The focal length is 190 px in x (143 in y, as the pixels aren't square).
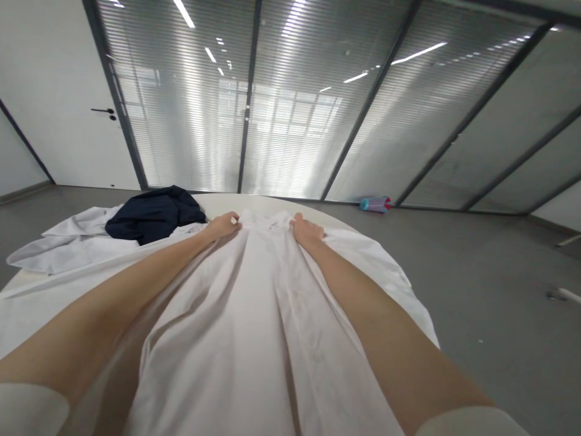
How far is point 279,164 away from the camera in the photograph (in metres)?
6.11

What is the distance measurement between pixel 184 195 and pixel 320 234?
462mm

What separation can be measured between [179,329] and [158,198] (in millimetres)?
464

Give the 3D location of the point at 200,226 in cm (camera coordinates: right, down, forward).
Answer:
(-24.0, 3.1, 48.2)

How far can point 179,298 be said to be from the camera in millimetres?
259

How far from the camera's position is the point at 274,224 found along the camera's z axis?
554mm

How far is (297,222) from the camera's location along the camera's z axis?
0.54 m

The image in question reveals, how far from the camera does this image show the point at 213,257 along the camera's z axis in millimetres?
357

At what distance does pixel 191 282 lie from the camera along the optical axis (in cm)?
29.2

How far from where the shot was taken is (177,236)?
42.4 cm

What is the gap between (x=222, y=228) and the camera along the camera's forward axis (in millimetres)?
432

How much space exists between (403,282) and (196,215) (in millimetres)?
539

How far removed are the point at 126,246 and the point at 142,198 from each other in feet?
0.76

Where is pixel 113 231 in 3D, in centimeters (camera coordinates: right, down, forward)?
(-41.5, 4.3, 39.0)

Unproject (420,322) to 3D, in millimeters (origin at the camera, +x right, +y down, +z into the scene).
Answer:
(212, 230, 356)

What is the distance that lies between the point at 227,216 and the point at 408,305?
17.16 inches

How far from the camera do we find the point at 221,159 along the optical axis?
16.477ft
